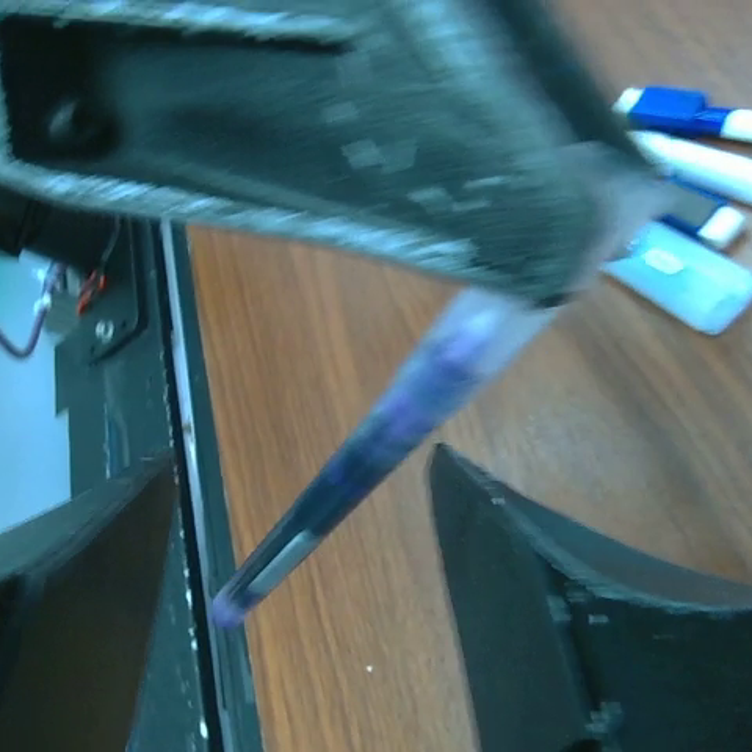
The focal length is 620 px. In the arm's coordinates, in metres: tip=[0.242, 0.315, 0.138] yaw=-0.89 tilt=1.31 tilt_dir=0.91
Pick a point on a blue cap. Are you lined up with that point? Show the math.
Blue cap: pixel (655, 108)
Where the gripper would land if lowered straight down: (509, 517)
Offset right in the image ~ 0.080 m
Offset up in the image ~ 0.140 m
Image right, in the arm's axes = (cos(yaw), sin(yaw)) = (cos(-0.89), sin(-0.89)) = (0.629, -0.777)
Image up, in the arm's axes = (-sin(yaw), cos(yaw)) = (0.777, 0.629)
Move = offset right * image right + offset up * image up = 0.080 * (0.629, -0.777) + 0.140 * (0.777, 0.629) = (0.159, 0.026) m
New position = tip + move = (0.242, 0.315) + (0.159, 0.026) = (0.401, 0.341) m
Distance to move = sqrt(0.159**2 + 0.026**2) = 0.161 m
Lined up (within 0.02 m)? 0.161 >= 0.02, so no
